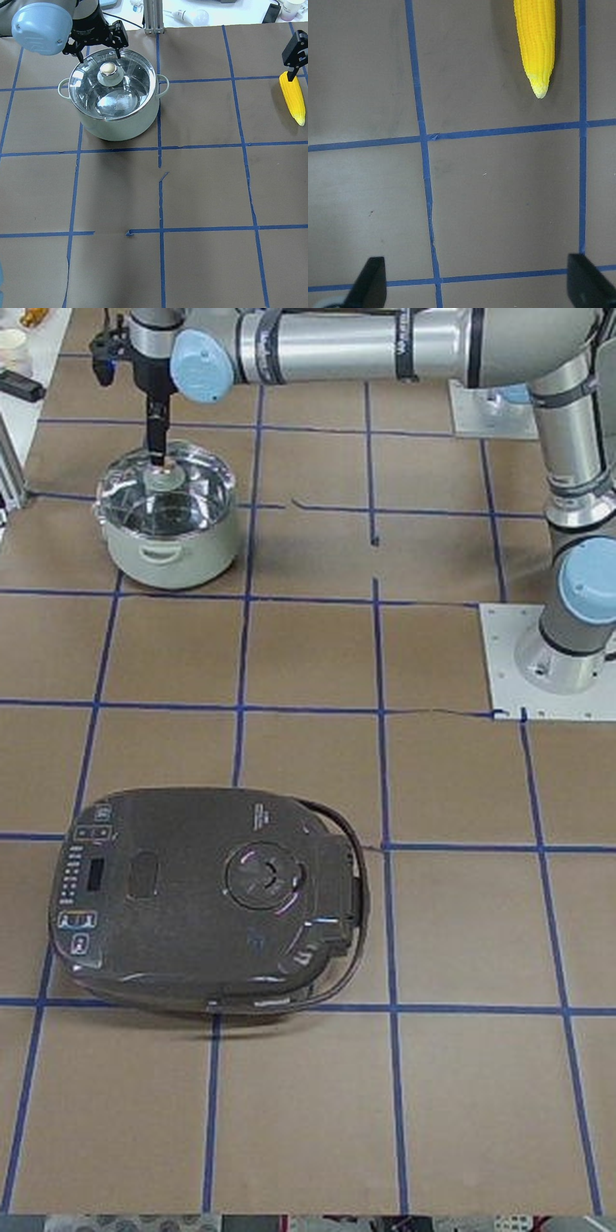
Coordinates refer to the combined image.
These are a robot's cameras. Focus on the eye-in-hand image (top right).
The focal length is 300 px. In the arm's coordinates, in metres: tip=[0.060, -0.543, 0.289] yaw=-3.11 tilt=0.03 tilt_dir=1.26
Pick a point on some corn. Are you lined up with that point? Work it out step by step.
Corn: pixel (537, 37)
Going straight down, the gripper lands at: (463, 166)
Gap right in the image ~ 0.094 m
Gap up in the image ~ 0.172 m
Image right, in the arm's axes = (cos(yaw), sin(yaw)) = (cos(-3.11), sin(-3.11)) = (-1.000, -0.032)
Image up, in the arm's axes = (-sin(yaw), cos(yaw)) = (0.032, -1.000)
Move = gap right * image right + gap up * image up = 0.094 * (-1.000, -0.032) + 0.172 * (0.032, -1.000) = (-0.088, -0.175) m
Target = tip + move = (0.060, -0.543) + (-0.088, -0.175) = (-0.028, -0.718) m
Distance to move = sqrt((-0.088)**2 + (-0.175)**2) = 0.196 m
Lined up (within 0.02 m)? 0.196 >= 0.02, so no
